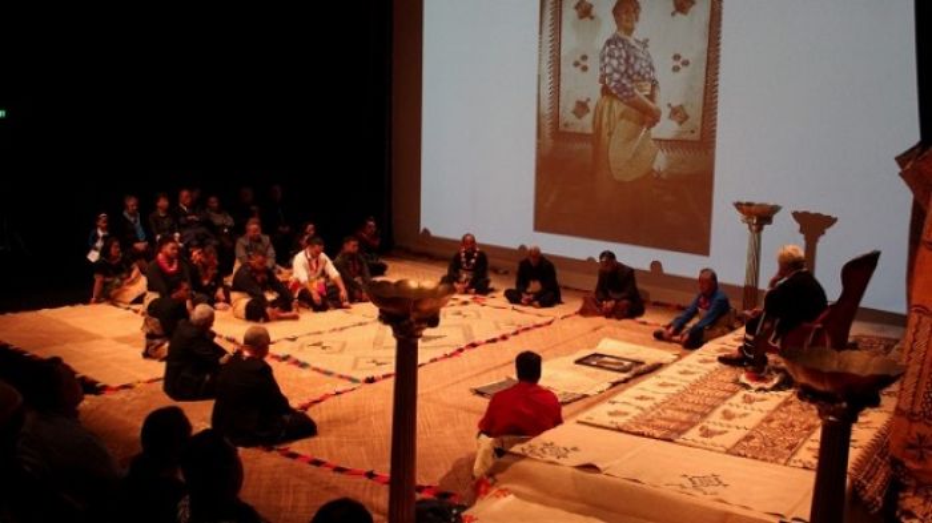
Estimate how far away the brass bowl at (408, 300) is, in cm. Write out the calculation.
Opposite edges: (366, 290), (447, 301)
Real span ≈ 25.7 cm
Span in the image = sqrt((447 - 366)^2 + (301 - 290)^2) = 82 px
Focal length ≈ 1010 px
Depth = focal length * real span / span in the image = 1010 * 25.7 / 82 = 316.5 cm
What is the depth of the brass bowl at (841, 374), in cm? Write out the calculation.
Opposite edges: (783, 362), (902, 371)
Real span ≈ 33.2 cm
Span in the image = sqrt((902 - 783)^2 + (371 - 362)^2) = 119 px
Depth = focal length * real span / span in the image = 1010 * 33.2 / 119 = 281.8 cm
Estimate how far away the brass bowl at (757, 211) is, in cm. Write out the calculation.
Opposite edges: (733, 205), (781, 209)
Real span ≈ 36.4 cm
Span in the image = sqrt((781 - 733)^2 + (209 - 205)^2) = 48 px
Depth = focal length * real span / span in the image = 1010 * 36.4 / 48 = 765.9 cm
